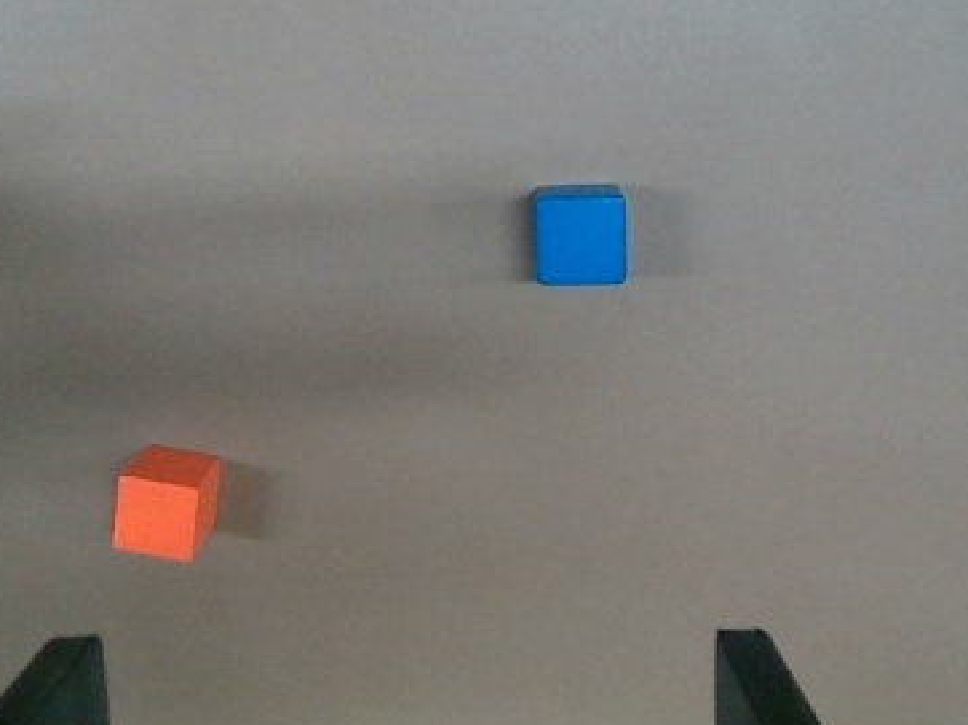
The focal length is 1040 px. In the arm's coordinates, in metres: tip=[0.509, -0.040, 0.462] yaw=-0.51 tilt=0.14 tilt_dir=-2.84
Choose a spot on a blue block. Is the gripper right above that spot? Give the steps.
Blue block: pixel (584, 220)
Where the gripper would land: (527, 204)
Offset right in the picture ≈ 0.033 m
Offset up in the picture ≈ -0.002 m
Picture right, in the arm's axes = (cos(yaw), sin(yaw)) = (cos(-0.51), sin(-0.51)) = (0.873, -0.488)
Picture up, in the arm's axes = (-sin(yaw), cos(yaw)) = (0.488, 0.873)
Move = offset right × picture right + offset up × picture up = 0.033 × (0.873, -0.488) + (-0.002) × (0.488, 0.873) = (0.028, -0.018) m
New position = tip + move = (0.509, -0.040) + (0.028, -0.018) = (0.537, -0.058) m
Distance to move = √(0.028² + (-0.018)²) = 0.033 m
Lined up (within 0.02 m)? 0.033 ≥ 0.02, so no
